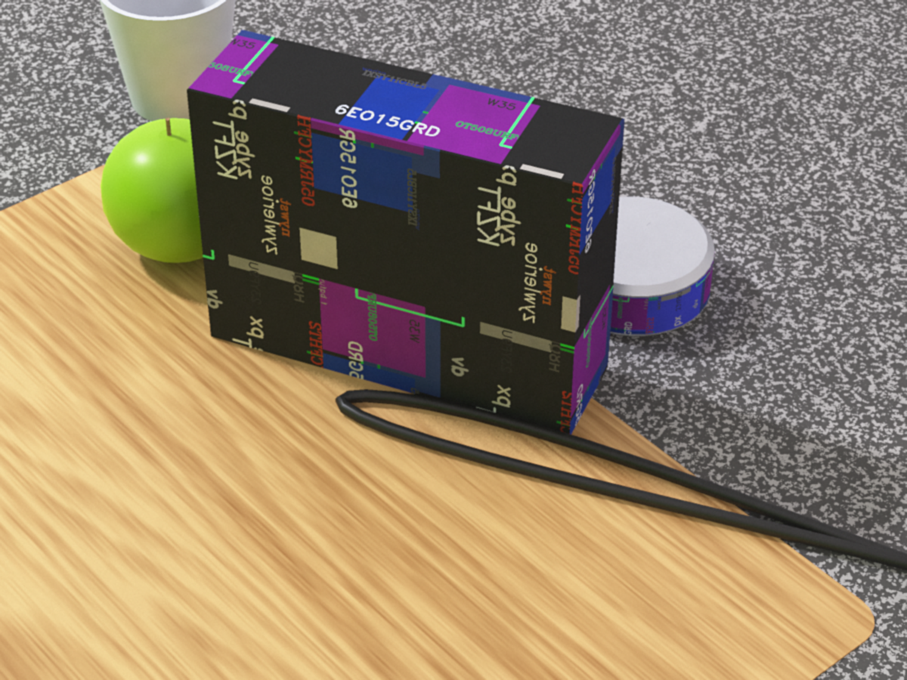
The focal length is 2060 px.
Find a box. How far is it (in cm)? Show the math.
Location: (407, 227)
Endpoints: (196, 183), (613, 279)
Size in the image = √((613 − 196)² + (279 − 183)²) = 428 px
Physical size ≈ 21.2 cm
Depth = focal length × physical size / size in the image = 2060 × 21.2 / 428 = 102.0 cm
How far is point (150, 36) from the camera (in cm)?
118.4
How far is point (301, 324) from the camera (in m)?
1.05
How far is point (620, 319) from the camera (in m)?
1.08
